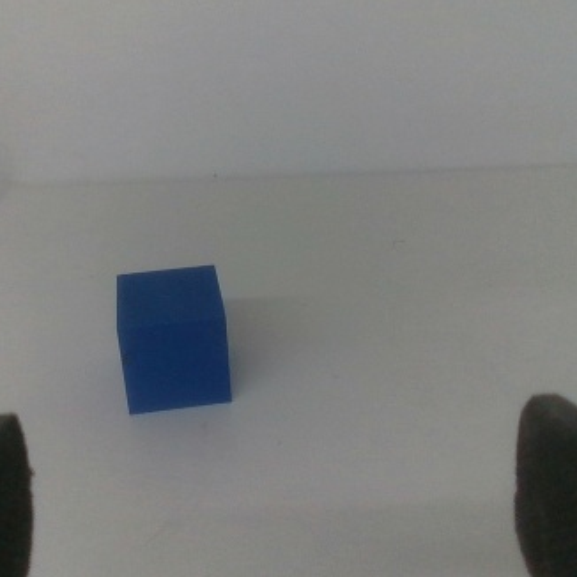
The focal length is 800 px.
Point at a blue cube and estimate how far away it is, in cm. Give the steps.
Pixel: (174, 338)
Edge pixels: (165, 269), (180, 408)
Size in pixels = sqrt((180 - 165)^2 + (408 - 269)^2) = 140 px
Actual size: about 6.9 cm
Distance = focal length * actual size / size in pixels = 800 * 6.9 / 140 = 39.4 cm
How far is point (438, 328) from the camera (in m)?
0.437
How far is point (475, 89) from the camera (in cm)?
60.0
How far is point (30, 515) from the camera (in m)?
0.118
